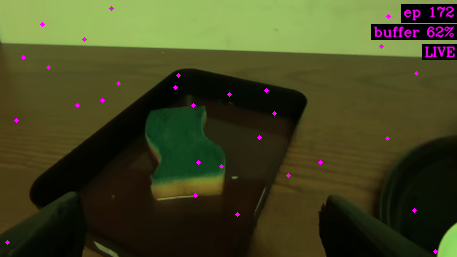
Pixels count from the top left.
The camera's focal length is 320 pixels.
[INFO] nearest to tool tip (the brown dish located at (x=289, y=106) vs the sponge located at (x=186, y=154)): sponge
